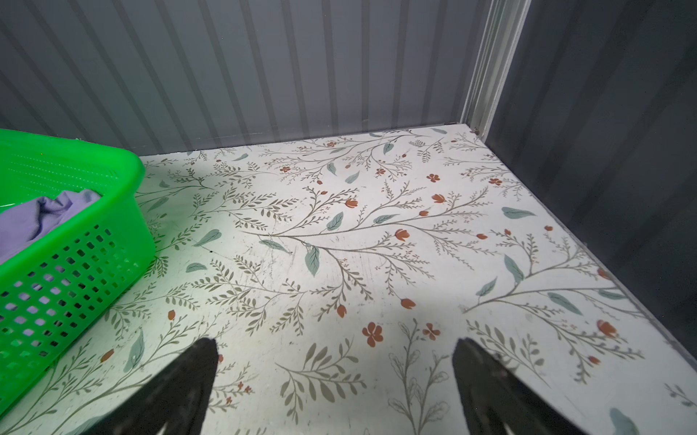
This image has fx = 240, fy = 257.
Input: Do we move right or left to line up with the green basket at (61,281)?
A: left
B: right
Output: A
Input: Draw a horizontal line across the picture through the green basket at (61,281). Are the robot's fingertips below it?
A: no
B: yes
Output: B
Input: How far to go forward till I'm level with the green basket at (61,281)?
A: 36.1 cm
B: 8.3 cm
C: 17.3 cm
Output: B
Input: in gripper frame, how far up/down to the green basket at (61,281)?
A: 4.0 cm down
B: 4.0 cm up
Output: A
